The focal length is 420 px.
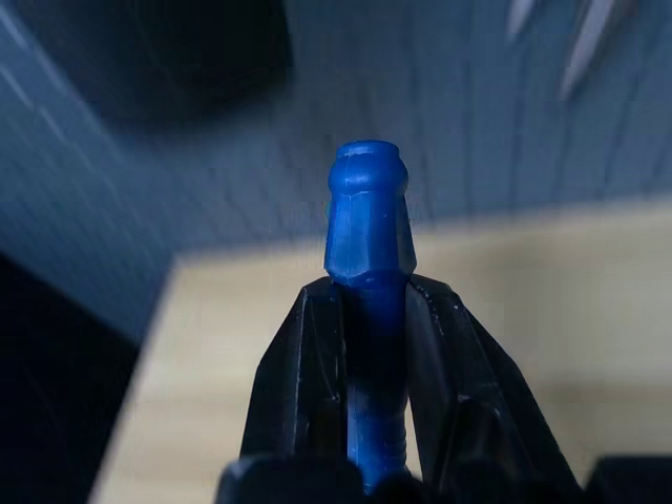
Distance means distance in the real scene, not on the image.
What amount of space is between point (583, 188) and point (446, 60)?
12.0 centimetres

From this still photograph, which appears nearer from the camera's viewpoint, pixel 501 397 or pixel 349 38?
pixel 501 397

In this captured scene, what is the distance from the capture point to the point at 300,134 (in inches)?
9.11

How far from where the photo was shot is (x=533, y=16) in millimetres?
171

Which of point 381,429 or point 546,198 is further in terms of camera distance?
point 546,198

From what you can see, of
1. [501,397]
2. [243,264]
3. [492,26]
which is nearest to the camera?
[501,397]

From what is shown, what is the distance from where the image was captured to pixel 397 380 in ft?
0.307

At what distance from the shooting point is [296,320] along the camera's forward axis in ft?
0.258

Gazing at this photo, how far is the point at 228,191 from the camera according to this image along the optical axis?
275 mm

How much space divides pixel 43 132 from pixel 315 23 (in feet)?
0.612

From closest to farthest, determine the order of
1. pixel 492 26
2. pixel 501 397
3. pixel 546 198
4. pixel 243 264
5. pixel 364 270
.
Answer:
pixel 501 397 → pixel 364 270 → pixel 492 26 → pixel 546 198 → pixel 243 264

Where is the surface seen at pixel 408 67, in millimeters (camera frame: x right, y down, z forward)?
(35, -88, 194)

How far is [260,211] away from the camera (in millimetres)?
288

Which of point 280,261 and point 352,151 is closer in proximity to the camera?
point 352,151

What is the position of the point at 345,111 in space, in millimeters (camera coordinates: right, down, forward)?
(6, -75, 217)

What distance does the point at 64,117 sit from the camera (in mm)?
240

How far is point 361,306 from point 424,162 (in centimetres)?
16.9

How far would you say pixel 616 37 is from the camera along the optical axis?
175mm

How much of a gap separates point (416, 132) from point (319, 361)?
0.601ft

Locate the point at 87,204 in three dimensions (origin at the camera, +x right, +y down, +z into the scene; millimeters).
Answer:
(-182, -37, 302)

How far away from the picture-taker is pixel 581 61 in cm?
18.4

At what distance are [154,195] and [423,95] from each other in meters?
0.192

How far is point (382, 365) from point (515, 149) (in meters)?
0.181
